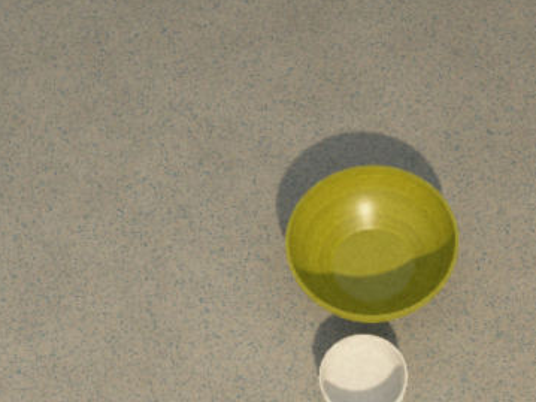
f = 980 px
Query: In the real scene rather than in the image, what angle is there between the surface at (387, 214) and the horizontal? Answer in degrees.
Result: 40
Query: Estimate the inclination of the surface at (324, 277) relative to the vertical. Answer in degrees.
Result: 52
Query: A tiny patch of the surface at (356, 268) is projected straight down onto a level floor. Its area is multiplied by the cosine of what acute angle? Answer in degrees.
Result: 0
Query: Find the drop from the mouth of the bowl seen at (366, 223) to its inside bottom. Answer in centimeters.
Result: 4
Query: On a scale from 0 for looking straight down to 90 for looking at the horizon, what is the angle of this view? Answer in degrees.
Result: 31
